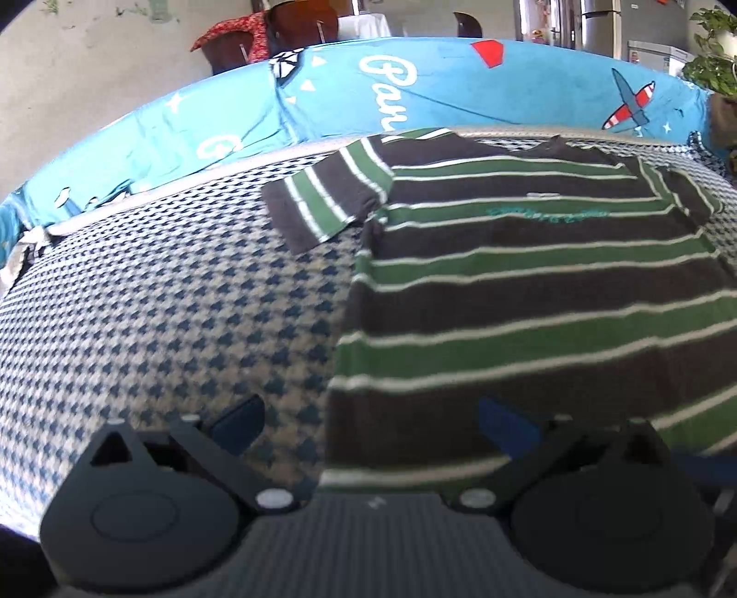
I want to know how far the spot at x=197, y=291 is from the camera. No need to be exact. The spot at x=197, y=291 sits 288 mm from the camera.
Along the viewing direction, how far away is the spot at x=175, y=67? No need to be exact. Looking through the camera, the spot at x=175, y=67 is about 1197 mm away.
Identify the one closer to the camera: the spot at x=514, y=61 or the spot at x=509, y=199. Comparing how far the spot at x=514, y=61 and the spot at x=509, y=199 are from the camera, the nearer is the spot at x=509, y=199.
